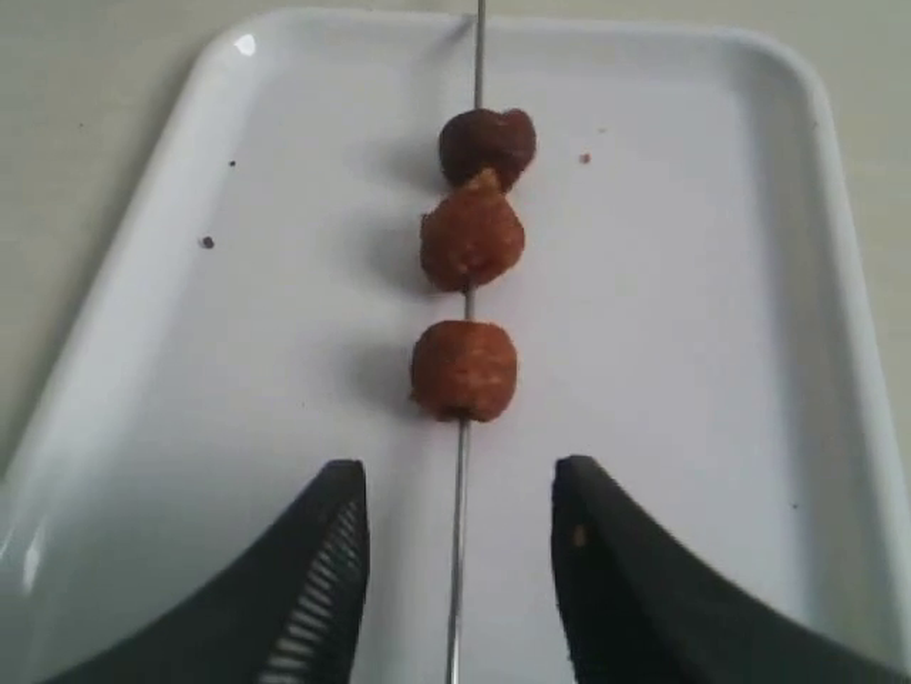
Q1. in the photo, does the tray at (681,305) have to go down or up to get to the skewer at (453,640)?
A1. Down

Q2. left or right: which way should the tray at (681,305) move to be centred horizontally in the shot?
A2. Left

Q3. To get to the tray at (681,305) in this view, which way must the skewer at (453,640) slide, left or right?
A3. Right

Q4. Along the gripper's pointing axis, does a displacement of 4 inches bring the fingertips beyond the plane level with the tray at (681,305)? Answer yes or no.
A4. Yes

